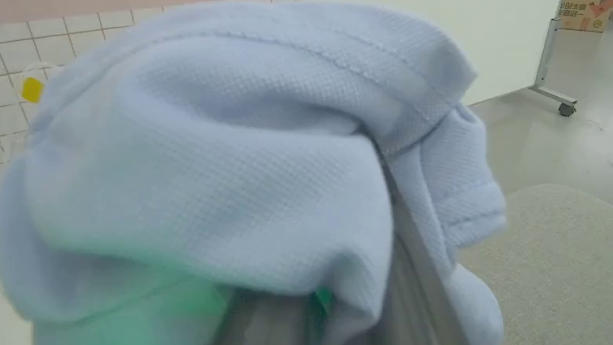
> What depth would a depth sensor at the camera report for the spot at [491, 78]?
55.5 inches
> The spot at [598, 320] vs the spot at [67, 9], which is nearer the lens?
the spot at [598, 320]
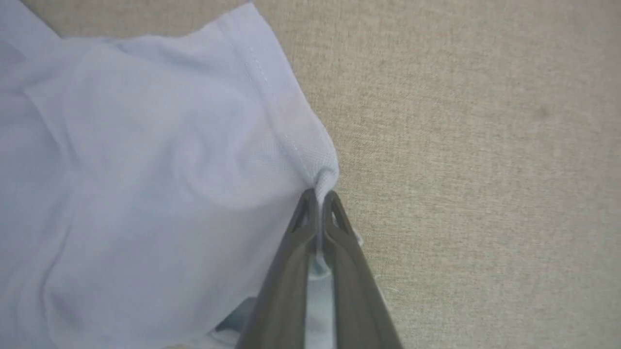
> What depth would a depth sensor at the camera report for the spot at [135, 297]?
4.4 inches
> The spot at [535, 196] vs the spot at [99, 125], which is nearer the lens?
the spot at [99, 125]
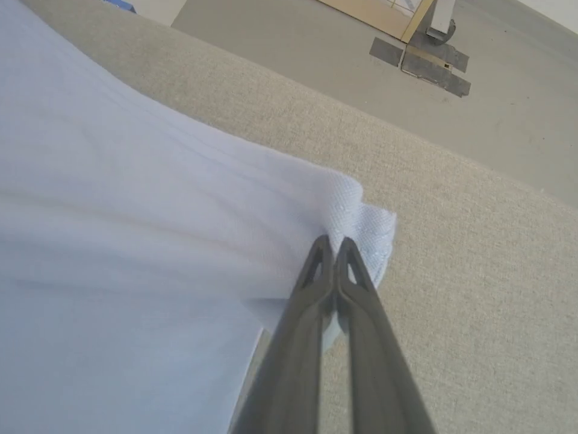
> What depth would a depth sensor at the camera report for the spot at [496, 220]?
9.1 inches
> The spot at [522, 22] vs the spot at [58, 322], which is nearer the lens?
the spot at [58, 322]
